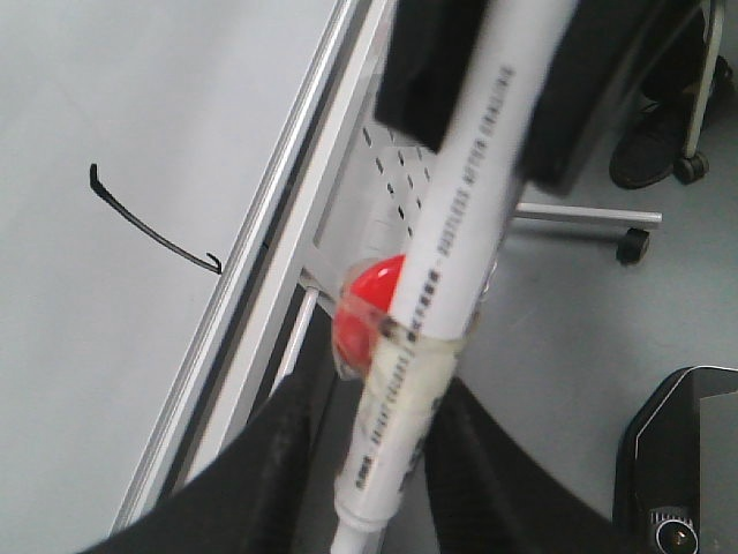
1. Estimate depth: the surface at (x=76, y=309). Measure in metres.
0.23 m
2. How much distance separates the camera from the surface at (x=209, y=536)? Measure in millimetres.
63 mm
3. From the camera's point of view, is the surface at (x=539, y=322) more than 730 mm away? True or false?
True
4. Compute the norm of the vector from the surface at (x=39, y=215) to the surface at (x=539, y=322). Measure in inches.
39 in
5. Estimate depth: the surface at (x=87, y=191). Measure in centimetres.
23 cm
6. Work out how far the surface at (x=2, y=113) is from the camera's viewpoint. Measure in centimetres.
20 cm
